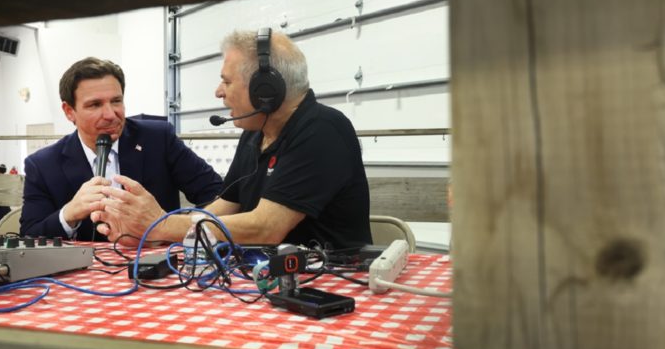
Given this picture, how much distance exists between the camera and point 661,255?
1.11 feet

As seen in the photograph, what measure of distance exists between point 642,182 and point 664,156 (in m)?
0.02

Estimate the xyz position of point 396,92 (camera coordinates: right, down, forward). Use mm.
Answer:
(437, -562, 3773)

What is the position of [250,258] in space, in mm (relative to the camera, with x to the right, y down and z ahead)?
(-176, 180, 1164)

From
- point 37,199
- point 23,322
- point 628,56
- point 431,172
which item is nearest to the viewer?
point 628,56

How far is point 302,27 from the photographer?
180 inches

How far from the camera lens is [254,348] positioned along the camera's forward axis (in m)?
0.61

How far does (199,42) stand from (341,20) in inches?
92.9

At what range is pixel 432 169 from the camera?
3543 millimetres

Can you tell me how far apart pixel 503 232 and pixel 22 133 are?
1112 centimetres

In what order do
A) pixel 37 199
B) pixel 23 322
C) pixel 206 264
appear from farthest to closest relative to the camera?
pixel 37 199 → pixel 206 264 → pixel 23 322

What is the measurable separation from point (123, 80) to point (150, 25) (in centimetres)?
534

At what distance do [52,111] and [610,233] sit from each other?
9989mm

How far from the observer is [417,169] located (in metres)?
3.64

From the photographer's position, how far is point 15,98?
9.84 meters

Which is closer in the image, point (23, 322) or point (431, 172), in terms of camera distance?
point (23, 322)

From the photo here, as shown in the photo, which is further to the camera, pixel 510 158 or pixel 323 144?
pixel 323 144

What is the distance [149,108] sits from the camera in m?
6.93

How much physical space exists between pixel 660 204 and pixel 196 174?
1910 millimetres

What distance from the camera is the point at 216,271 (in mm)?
989

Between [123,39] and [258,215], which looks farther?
[123,39]

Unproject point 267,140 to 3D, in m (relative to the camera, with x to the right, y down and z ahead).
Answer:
(-0.21, -0.11, 1.76)

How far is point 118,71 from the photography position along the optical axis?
2.00 meters
